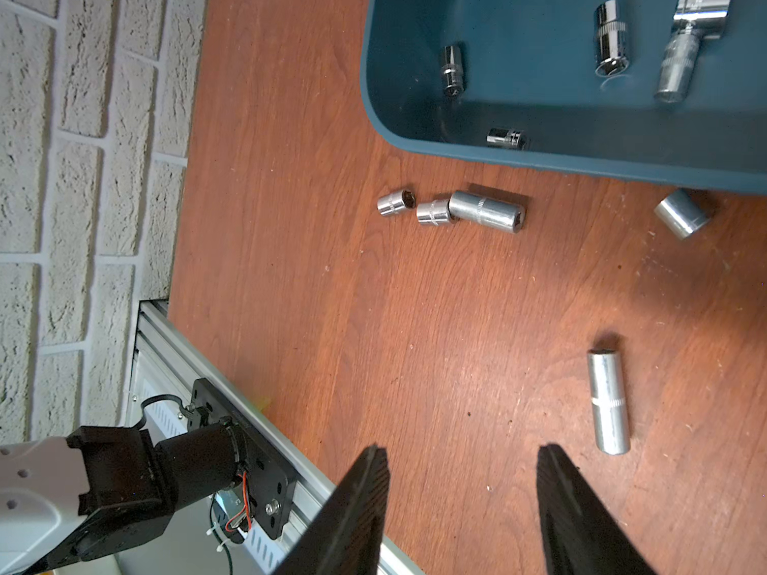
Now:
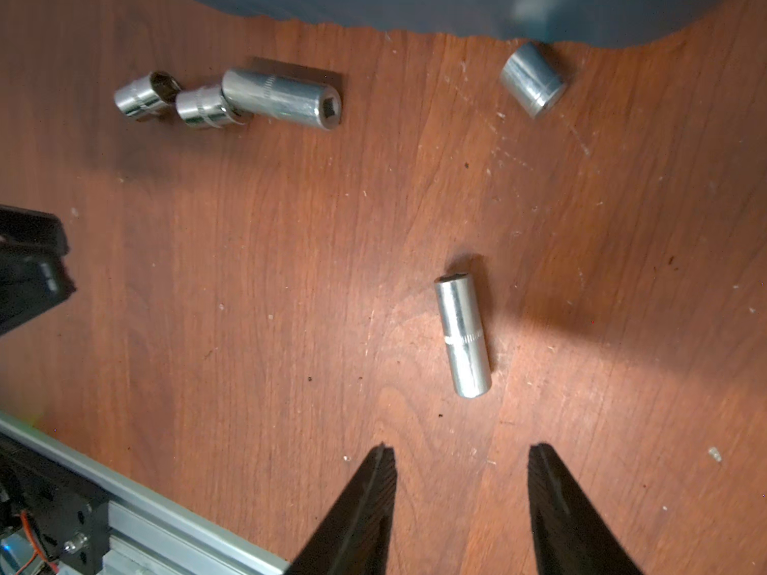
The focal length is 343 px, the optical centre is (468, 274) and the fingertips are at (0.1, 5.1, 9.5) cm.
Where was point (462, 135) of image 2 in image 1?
[617, 244]
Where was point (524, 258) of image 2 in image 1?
[666, 344]
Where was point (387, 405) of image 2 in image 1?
[531, 449]
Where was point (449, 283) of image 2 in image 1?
[600, 355]
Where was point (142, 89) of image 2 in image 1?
[395, 198]
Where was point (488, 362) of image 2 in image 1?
[628, 428]
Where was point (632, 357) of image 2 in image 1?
out of view
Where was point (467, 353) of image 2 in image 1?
[611, 416]
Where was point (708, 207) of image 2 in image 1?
out of view
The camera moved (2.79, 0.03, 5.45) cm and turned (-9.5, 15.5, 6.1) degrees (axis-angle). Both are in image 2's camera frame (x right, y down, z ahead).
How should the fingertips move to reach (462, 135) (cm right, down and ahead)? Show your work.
Match in image 1: (617, 244)
Lens distortion: small
Corrected for the turn = (617, 244) rotated by (9.5, -15.5, -6.1) degrees = (512, 179)
Parallax in x = 512 − 462 = 50 px
Pixels from centre = 512 − 468 = 44 px
Depth = (focal length × move right − pixels from centre × move ahead) / parallax = (343 × 2.79 − 44 × 5.45) / 50 = (956.97 − 239.8) / 50 = 717.17 / 50 = 14.3 cm
Right of the camera ≈ -0.2 cm
Down from the camera ≈ -5.4 cm
From the fingertips = (right, down, depth) − fingertips = (-0.2, -5.4, 14.3) − (0.1, 5.1, 9.5) = (-0.3, -10.5, 4.8) cm
Would closing now pinch that exact spot? no
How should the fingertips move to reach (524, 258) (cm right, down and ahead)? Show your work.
Match in image 1: (666, 344)
Lens distortion: small
Corrected for the turn = (666, 344) rotated by (9.5, -15.5, -6.1) degrees = (557, 268)
Parallax in x = 557 − 524 = 33 px
Pixels from centre = 557 − 468 = 89 px
Depth = (focal length × move right − pixels from centre × move ahead) / parallax = (343 × 2.79 − 89 × 5.45) / 33 = (956.97 − 485.05) / 33 = 471.92 / 33 = 14.3 cm
Right of the camera = (x − centre x) × depth / focal length = (524 − 468) × 14.3 / 343 = 2.3 cm
Down from the camera = (y − centre y) × depth / focal length = (258 − 274) × 14.3 / 343 = -0.7 cm
From the fingertips = (right, down, depth) − fingertips = (2.3, -0.7, 14.3) − (0.1, 5.1, 9.5) = (2.2, -5.8, 4.8) cm
Would closing now pinch that exact spot? no
